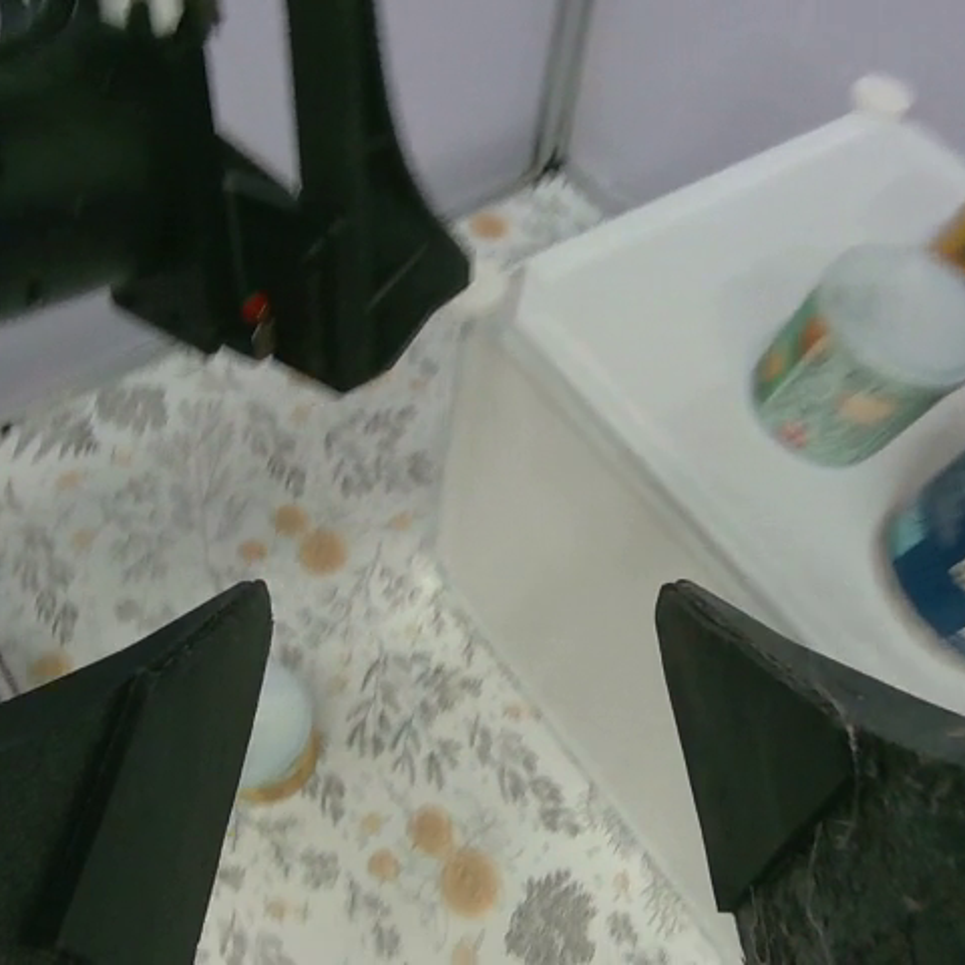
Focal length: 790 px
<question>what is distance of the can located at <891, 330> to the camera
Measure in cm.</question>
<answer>Roughly 29.2 cm from the viewpoint.</answer>
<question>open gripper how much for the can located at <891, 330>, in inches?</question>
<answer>2.5 in or so.</answer>
